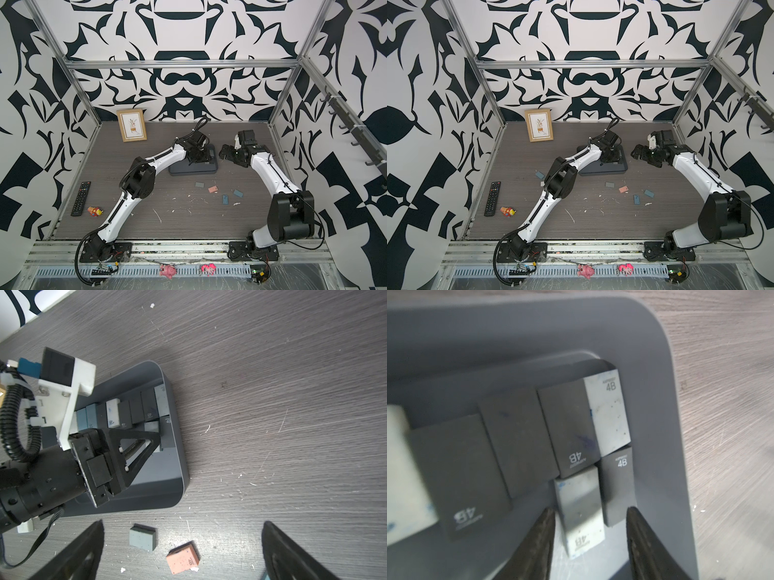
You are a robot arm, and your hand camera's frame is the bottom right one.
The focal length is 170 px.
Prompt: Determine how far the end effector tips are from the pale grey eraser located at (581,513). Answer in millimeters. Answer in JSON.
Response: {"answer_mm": 11}

